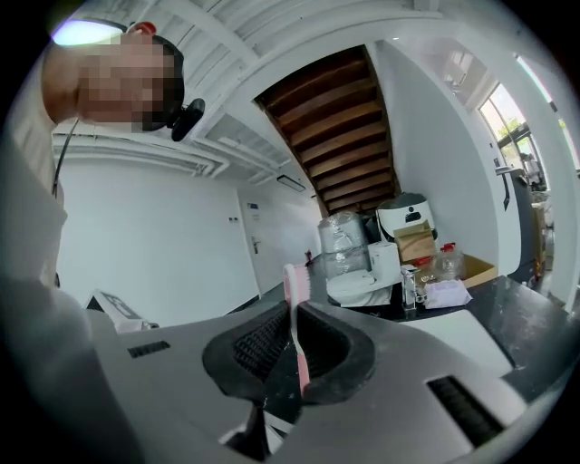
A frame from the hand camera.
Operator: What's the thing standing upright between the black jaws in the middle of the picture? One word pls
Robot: Toothbrush
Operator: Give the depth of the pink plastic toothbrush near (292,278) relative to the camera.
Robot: 0.10 meters
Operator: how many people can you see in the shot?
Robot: There's one person in view.
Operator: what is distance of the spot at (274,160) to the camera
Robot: 2.41 meters
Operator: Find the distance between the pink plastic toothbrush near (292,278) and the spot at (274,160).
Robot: 2.72 meters
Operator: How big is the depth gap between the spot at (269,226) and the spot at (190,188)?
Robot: 1.39 meters
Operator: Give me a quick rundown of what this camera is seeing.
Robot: Wide fisheye view from a gripper holding a pink and white item upright between its black jaws, inside a white-walled room. Behind it is a dark counter cluttered with containers, a cardboard box and other odds and ends, with the underside of a wooden staircase above. A person with a blurred face leans in at the upper left.
